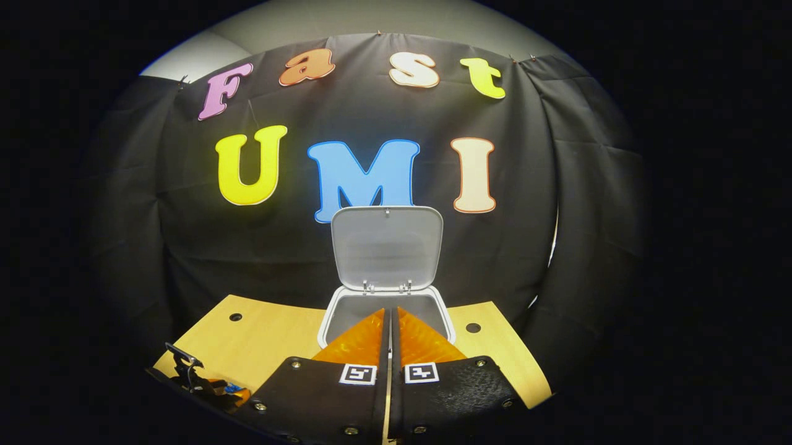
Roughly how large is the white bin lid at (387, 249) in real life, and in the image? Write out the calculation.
Physical size: about 19.7 cm
Edge pixels: (333, 249), (440, 249)
Apparent size = 440 - 333 = 107 px
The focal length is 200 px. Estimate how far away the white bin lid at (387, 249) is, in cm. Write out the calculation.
Distance = focal length * physical size / apparent size = 200 * 19.7 / 107 = 36.8 cm
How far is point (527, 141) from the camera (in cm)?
59.3
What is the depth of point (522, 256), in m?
0.70
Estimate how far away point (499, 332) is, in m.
0.51
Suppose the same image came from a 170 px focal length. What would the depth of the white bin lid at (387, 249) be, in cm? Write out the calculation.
Distance = focal length * physical size / apparent size = 170 * 19.7 / 107 = 31.3 cm
